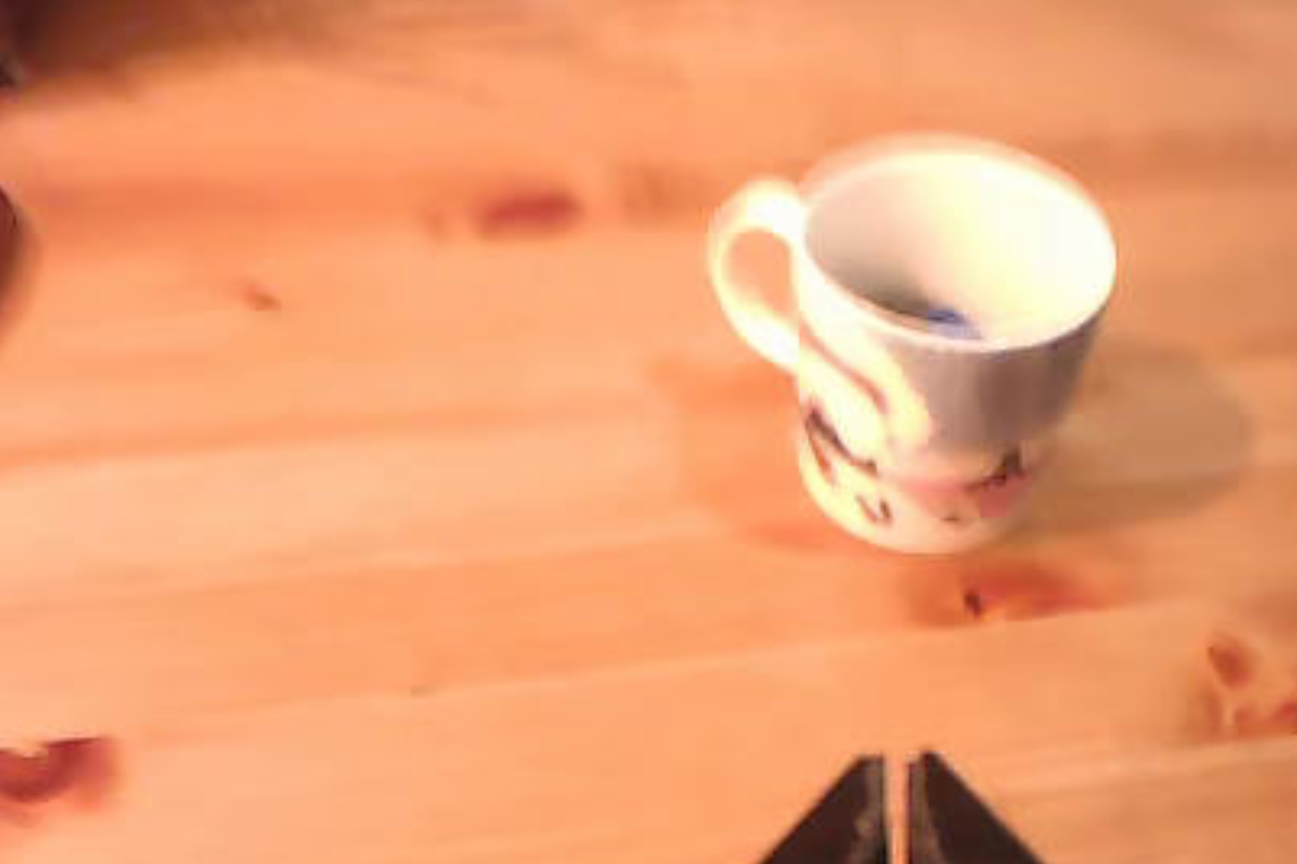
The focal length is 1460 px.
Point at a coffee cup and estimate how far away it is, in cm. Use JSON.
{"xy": [926, 338], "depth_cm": 34.4}
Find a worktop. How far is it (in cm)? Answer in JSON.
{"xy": [373, 629], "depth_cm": 37.1}
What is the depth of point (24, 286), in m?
0.45
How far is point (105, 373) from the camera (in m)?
0.43
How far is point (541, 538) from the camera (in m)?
0.40
